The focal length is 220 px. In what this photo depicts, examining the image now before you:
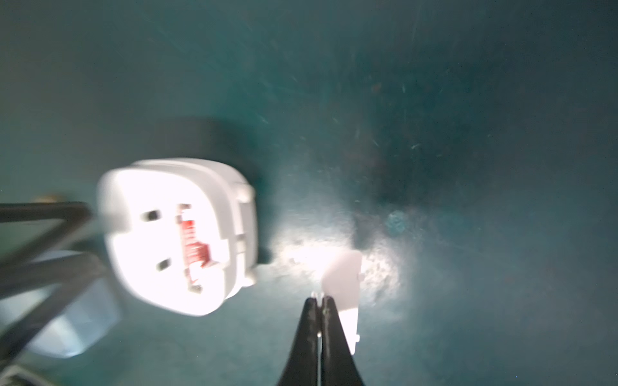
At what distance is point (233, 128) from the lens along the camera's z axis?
0.494ft

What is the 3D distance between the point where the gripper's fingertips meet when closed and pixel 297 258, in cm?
6.4

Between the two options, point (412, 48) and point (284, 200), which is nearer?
point (412, 48)

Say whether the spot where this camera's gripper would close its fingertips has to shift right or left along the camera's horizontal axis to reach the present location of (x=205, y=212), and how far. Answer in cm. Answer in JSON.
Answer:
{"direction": "left", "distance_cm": 6.0}

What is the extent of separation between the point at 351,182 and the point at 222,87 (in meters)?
0.106

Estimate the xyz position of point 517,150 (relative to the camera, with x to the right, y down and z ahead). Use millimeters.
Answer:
(105, -19, 110)

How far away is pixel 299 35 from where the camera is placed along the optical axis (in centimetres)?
12.9

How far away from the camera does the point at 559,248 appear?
4.48 inches

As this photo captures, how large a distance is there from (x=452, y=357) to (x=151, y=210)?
8.15 inches

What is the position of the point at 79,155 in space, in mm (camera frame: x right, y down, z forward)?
(-219, -29, 203)

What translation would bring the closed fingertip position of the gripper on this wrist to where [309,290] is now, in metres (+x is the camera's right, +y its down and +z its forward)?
(-0.003, 0.019, 0.065)

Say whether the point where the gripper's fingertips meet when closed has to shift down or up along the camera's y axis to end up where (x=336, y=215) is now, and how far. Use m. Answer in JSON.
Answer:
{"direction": "up", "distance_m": 0.035}

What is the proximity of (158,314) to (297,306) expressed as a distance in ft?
0.526

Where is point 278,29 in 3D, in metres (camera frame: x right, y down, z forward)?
(-0.021, -0.091, 0.131)

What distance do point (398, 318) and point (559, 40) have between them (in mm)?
163

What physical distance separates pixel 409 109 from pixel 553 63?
6.2 cm

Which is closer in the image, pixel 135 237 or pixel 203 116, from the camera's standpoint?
pixel 135 237

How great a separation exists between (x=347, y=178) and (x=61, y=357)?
313 mm

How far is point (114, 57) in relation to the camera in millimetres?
168

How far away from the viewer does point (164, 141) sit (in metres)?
0.171

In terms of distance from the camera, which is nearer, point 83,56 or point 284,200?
point 284,200

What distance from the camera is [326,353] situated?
0.063 meters

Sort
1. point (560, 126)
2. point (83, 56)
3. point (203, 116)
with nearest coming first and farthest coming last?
point (560, 126)
point (203, 116)
point (83, 56)

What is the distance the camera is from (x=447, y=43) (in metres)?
0.109

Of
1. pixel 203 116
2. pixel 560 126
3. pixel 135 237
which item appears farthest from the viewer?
pixel 203 116

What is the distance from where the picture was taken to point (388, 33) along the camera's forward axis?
0.116 metres

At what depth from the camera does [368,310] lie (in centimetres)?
15.1
